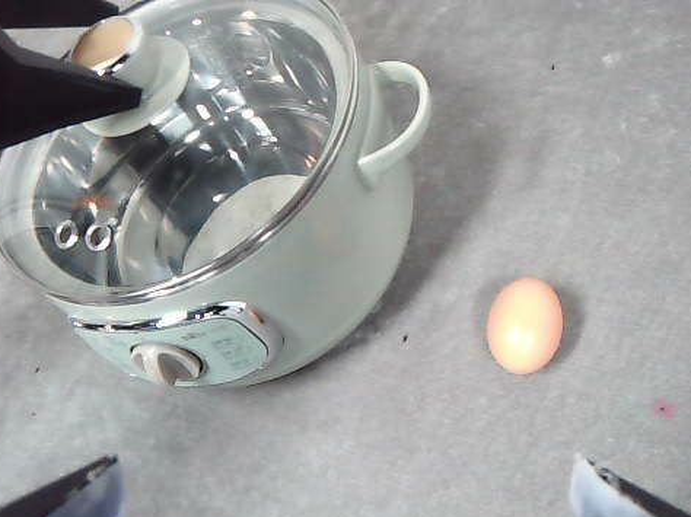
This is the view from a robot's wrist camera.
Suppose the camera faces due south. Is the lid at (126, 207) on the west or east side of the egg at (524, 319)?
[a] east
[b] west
a
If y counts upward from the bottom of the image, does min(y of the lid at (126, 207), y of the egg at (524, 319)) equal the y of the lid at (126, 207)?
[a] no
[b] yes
a
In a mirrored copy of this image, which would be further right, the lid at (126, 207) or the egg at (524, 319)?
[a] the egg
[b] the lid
b
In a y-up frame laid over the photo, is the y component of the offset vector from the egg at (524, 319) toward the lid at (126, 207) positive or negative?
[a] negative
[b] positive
b
